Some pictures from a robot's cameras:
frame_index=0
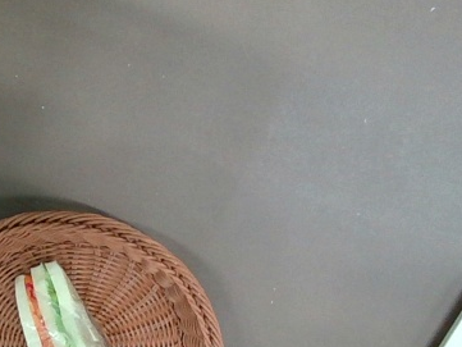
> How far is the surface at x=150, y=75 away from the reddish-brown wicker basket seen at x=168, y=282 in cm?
19.1
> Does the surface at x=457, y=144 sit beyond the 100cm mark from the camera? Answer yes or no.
No
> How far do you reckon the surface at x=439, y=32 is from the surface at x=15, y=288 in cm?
45.2
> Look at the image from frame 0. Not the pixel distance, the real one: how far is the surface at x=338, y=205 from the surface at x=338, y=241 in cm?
3.6
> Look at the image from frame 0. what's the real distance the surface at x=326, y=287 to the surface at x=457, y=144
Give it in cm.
18.4
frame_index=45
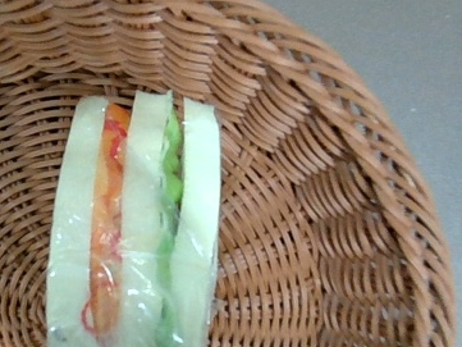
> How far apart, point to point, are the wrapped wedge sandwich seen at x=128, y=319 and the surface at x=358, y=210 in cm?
10.8
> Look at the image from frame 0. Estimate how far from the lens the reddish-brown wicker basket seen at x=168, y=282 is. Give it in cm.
44.6
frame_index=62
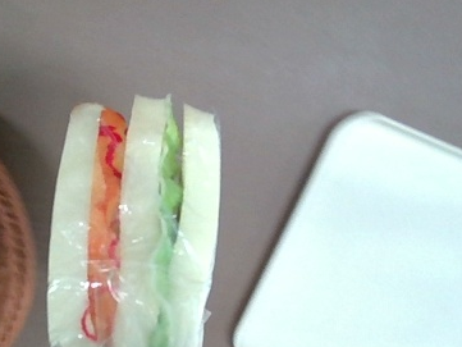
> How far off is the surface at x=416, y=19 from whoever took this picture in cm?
43.8
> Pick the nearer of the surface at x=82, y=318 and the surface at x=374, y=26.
surface at x=82, y=318
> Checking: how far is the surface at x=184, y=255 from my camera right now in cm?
13.2
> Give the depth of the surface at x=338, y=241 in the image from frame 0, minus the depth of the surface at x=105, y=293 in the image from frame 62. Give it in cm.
37.9
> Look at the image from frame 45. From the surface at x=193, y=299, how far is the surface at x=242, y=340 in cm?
11.0
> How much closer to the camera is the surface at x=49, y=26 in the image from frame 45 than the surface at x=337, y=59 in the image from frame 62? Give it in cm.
25.2
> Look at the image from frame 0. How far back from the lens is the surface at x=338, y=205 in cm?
49.7
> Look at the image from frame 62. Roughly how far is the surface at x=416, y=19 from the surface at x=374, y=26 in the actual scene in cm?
3.5
